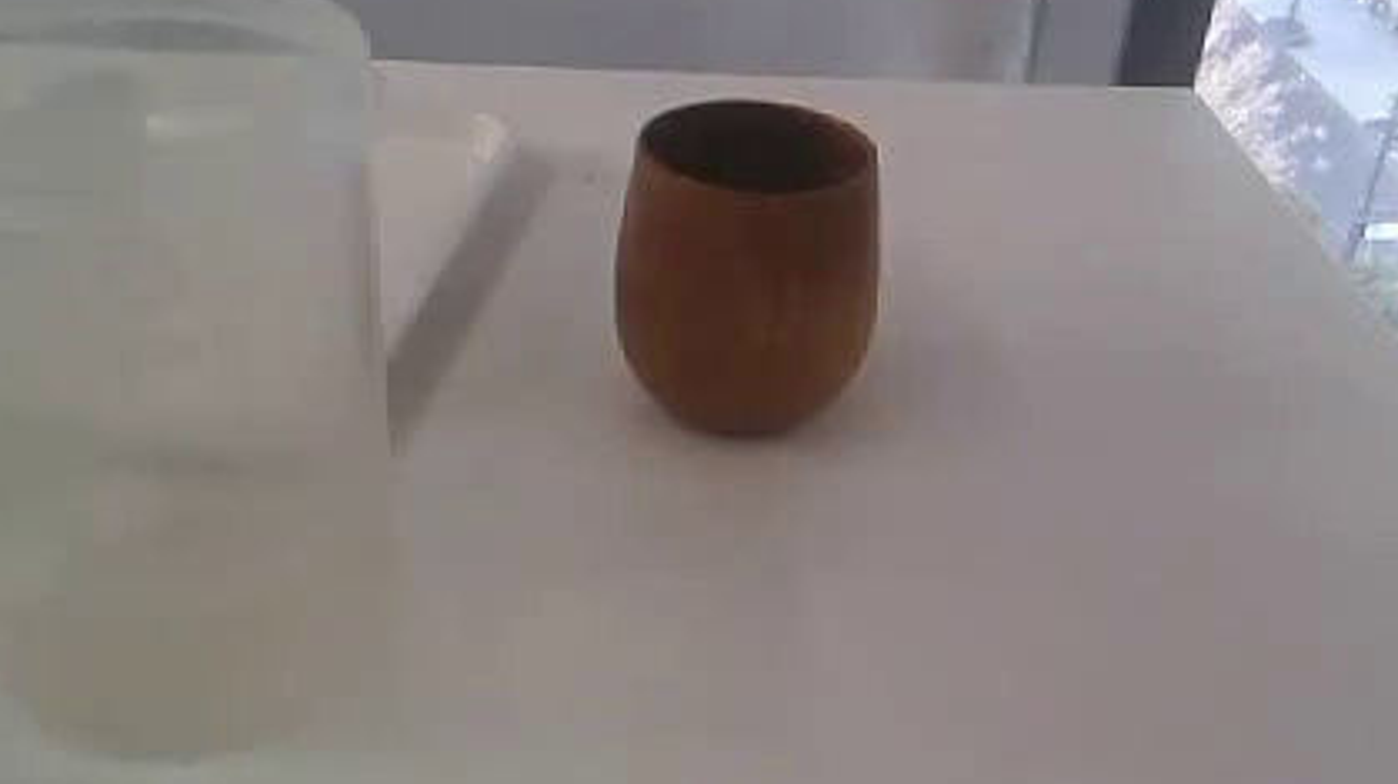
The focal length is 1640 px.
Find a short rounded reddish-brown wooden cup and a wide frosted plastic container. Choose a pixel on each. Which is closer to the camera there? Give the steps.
Short rounded reddish-brown wooden cup: pixel (742, 265), depth ≈ 42.1 cm
Wide frosted plastic container: pixel (138, 345), depth ≈ 27.9 cm
Compare the depths: 27.9 < 42.1
Closer to the camera: wide frosted plastic container
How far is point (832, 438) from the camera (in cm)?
47.1
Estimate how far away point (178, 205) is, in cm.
27.0
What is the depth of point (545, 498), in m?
0.43
